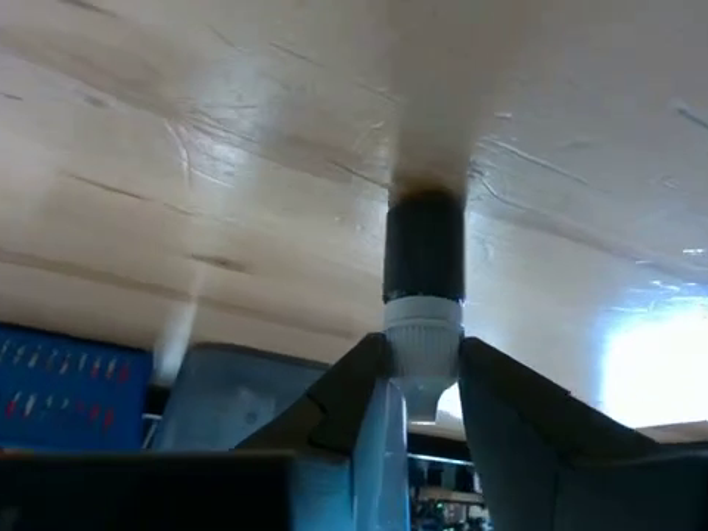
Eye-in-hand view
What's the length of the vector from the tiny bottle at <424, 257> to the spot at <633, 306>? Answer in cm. 7.8 cm
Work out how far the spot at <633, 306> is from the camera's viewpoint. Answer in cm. 13.6 cm
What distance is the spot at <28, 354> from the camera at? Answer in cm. 24.7 cm
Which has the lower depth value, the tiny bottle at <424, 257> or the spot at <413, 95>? the spot at <413, 95>
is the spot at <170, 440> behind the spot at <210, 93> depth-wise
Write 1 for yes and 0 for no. 1
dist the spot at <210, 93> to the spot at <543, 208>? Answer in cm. 7.2 cm
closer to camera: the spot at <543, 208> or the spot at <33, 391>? the spot at <543, 208>
